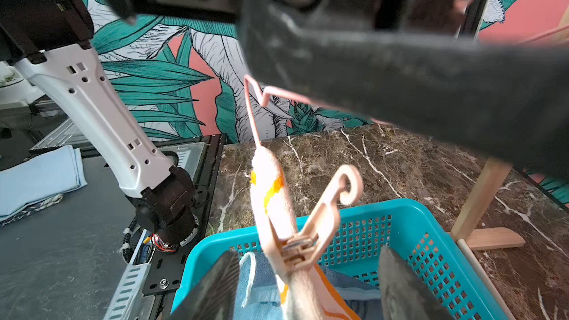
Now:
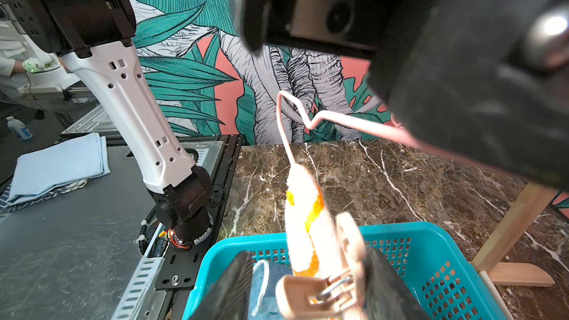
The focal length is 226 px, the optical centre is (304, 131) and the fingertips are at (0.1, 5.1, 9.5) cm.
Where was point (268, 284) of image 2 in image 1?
[256, 274]
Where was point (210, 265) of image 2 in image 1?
[196, 263]
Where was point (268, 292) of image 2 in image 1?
[256, 282]
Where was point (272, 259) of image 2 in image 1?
[259, 250]
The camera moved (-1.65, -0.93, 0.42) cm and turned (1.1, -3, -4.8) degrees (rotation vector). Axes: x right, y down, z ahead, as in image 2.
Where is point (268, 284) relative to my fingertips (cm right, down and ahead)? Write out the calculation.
Match in image 1: (256, 274)
Lens distortion: small, but non-square pixels can throw off triangulation
Depth by eye ~ 29.9 cm
Right of the camera ~ -4.8 cm
Down from the camera ~ 18.8 cm
From the fingertips = (right, down, depth) - fingertips = (-4.8, 18.8, 29.9) - (0.1, 5.1, 9.5) = (-4.9, 13.7, 20.4) cm
Between the fingers? no
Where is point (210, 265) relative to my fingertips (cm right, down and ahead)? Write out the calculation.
Match in image 1: (196, 263)
Lens distortion: small
Without the rotation = (196, 263) rotated by (-1.1, 3, 4.8) degrees = (199, 257)
Disparity in x = 199 - 210 = -11 px
Pixels from centre = 199 - 304 = -105 px
Depth = (focal length * move right - pixels from centre * move ahead) / disparity = (226 * (-1.65) - (-105) * 0.42) / (-11) = (-372.9 - (-44.1)) / (-11) = -328.8 / (-11) = 29.9 cm
Right of the camera ~ -12.5 cm
Down from the camera ~ 16.5 cm
From the fingertips = (right, down, depth) - fingertips = (-12.5, 16.5, 29.9) - (0.1, 5.1, 9.5) = (-12.6, 11.4, 20.4) cm
Between the fingers? no
